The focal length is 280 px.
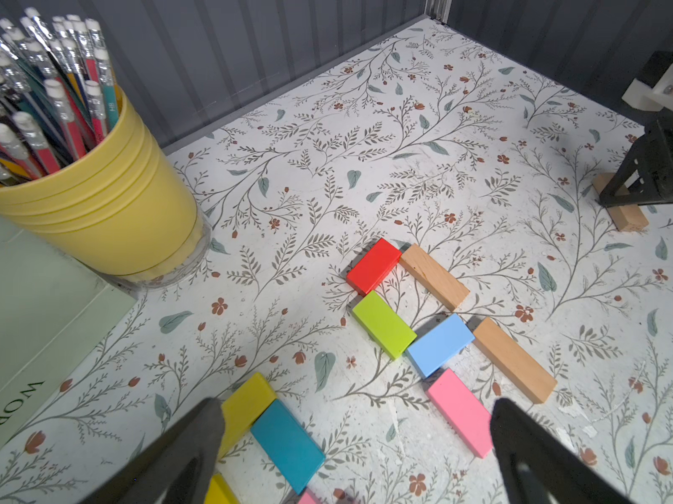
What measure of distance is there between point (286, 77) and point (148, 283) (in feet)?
1.302

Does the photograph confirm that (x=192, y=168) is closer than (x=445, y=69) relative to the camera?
Yes

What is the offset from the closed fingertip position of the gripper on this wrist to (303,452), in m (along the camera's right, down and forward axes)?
(-0.032, 0.099, 0.132)

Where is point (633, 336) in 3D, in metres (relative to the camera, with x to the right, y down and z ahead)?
(0.294, 0.079, 0.260)

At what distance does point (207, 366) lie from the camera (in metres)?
0.278

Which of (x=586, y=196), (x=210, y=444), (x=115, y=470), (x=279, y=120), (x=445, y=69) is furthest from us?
(x=445, y=69)

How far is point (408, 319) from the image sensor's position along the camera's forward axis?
0.934 feet

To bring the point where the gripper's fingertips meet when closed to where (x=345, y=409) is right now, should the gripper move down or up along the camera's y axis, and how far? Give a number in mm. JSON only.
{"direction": "down", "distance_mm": 81}

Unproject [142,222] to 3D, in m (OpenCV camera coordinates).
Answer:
(-0.159, -0.023, 0.244)

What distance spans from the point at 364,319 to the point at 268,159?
25.3 centimetres

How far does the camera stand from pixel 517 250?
313mm

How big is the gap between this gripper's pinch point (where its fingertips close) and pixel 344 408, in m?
0.176

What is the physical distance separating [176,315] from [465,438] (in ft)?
0.959

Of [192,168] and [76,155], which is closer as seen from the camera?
[76,155]

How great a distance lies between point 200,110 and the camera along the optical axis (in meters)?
0.453

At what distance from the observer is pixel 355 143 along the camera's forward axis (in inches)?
16.04

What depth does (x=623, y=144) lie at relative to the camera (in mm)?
376

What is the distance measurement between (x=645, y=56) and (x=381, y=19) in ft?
1.456

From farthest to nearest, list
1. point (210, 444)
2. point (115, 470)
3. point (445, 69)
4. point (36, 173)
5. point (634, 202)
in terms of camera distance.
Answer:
1. point (445, 69)
2. point (634, 202)
3. point (115, 470)
4. point (36, 173)
5. point (210, 444)

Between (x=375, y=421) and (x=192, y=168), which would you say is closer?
(x=375, y=421)

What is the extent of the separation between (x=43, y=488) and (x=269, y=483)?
0.592 feet

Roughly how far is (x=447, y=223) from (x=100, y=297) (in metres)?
0.366

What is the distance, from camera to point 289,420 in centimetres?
23.9

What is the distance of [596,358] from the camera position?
255 millimetres

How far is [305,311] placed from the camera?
0.297 meters

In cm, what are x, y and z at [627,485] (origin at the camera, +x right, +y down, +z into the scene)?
(23.3, 17.5, 21.1)

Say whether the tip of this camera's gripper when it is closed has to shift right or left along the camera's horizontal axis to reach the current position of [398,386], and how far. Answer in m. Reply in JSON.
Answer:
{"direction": "right", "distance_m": 0.052}
